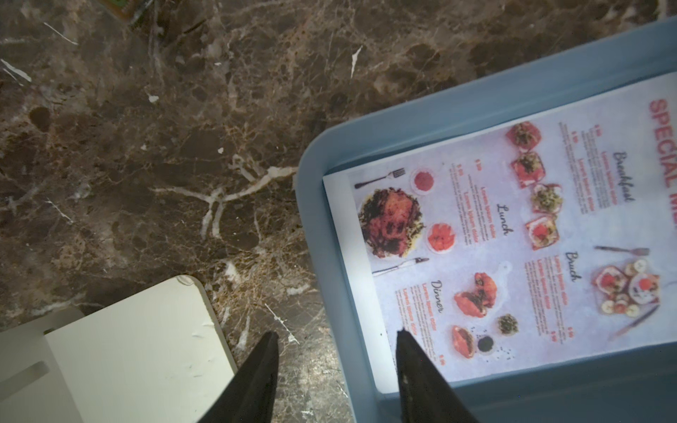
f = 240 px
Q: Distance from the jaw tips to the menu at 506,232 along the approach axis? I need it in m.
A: 0.058 meters
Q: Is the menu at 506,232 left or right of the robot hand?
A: right
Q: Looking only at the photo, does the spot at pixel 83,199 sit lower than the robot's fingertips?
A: no
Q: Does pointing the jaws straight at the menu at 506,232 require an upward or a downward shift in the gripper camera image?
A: up
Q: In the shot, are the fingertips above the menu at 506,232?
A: no
